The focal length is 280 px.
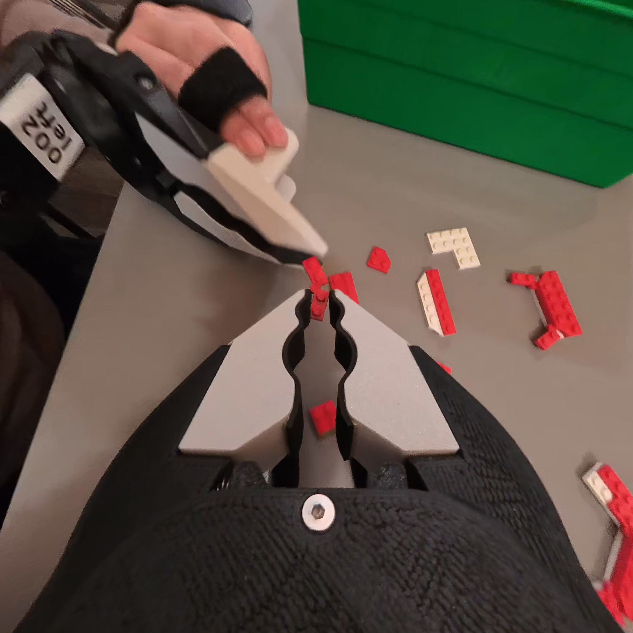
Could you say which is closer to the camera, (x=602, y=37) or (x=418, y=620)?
(x=418, y=620)

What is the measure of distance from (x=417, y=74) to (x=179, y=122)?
173 mm

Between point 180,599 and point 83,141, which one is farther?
point 83,141

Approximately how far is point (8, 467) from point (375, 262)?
14.75 inches

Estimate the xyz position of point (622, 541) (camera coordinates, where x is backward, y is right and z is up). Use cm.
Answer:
(-16.0, 17.8, -13.1)

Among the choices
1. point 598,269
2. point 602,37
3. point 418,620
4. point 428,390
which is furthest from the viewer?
point 598,269

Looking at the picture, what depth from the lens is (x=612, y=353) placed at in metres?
0.194

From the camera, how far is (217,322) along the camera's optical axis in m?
0.192

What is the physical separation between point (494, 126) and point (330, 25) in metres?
0.137

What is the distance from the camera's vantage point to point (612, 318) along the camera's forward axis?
201mm

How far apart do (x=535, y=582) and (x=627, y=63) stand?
25.5 centimetres

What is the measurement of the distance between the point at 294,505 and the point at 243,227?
0.458 ft

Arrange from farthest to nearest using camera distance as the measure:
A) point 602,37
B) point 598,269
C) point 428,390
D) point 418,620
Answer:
point 598,269, point 602,37, point 428,390, point 418,620

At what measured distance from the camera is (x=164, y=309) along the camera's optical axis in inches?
7.59

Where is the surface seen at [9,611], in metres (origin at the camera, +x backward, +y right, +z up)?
(-0.146, -0.157, -0.151)

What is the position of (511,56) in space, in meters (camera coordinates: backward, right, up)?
(-0.168, 0.117, 0.157)

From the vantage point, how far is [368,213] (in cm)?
21.9

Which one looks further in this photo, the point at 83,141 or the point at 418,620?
the point at 83,141

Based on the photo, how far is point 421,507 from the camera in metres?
0.050

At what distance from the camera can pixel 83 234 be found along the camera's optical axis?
34.37 inches

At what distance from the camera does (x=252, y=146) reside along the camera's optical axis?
13.4 cm

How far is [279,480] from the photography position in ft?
0.547

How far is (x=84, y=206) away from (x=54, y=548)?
1329 mm
